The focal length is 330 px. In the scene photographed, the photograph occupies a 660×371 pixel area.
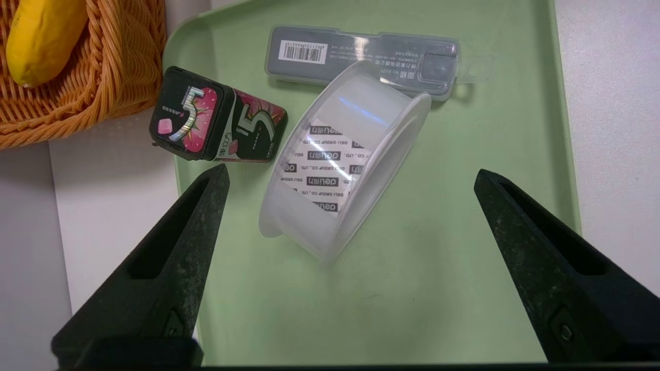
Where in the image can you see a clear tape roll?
[343,165]

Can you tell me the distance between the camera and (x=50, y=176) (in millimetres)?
328

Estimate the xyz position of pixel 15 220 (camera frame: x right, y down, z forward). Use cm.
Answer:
(-28.5, 3.0, 29.8)

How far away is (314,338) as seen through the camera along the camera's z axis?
24.9cm

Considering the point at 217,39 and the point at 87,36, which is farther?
the point at 87,36

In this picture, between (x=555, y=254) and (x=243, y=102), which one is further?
(x=243, y=102)

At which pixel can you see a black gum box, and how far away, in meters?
[216,126], 0.173 meters

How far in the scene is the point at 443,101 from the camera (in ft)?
0.688

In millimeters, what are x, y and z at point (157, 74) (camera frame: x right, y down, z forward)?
(-134, -88, 258)

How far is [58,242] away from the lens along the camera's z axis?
0.328m

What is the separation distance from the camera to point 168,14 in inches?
10.99

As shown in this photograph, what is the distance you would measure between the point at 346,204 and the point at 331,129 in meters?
0.031

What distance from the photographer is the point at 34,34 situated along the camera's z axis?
0.844 ft

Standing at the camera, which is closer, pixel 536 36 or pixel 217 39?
pixel 536 36

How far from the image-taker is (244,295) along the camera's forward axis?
0.875 ft

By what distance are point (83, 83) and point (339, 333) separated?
30.4 cm

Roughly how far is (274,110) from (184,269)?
15.6 centimetres

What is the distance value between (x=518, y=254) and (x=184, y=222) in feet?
0.314

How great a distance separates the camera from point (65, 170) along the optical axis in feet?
1.065

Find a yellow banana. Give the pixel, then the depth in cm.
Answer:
[42,38], 26.0 cm

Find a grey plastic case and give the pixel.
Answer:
(361, 53)
